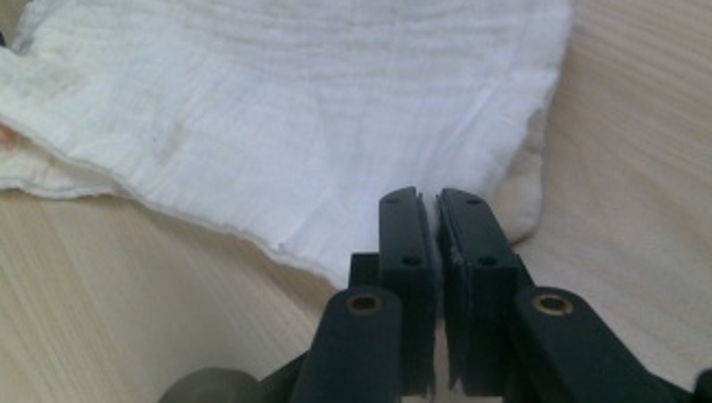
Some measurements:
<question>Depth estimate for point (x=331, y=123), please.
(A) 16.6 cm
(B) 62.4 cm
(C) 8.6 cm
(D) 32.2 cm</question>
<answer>A</answer>
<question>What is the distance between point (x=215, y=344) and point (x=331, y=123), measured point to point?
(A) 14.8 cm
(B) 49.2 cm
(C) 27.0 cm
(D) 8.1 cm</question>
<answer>D</answer>
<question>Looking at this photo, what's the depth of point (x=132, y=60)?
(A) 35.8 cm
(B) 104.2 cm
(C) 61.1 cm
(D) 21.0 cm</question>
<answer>D</answer>
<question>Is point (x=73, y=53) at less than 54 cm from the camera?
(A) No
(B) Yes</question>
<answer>B</answer>
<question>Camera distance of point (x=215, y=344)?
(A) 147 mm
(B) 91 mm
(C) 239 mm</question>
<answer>A</answer>
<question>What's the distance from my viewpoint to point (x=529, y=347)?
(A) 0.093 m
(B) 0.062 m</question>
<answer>B</answer>
